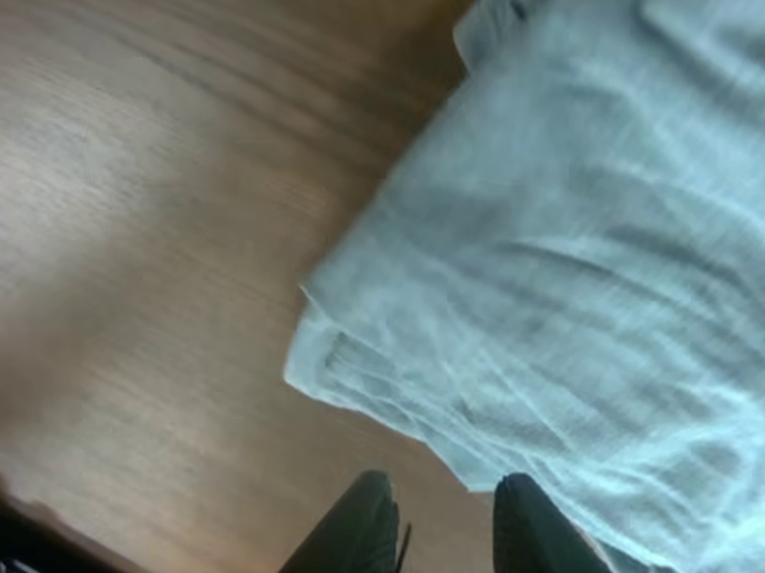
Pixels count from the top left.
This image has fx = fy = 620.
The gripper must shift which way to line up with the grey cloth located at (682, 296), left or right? right
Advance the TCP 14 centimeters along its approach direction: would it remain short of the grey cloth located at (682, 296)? nope
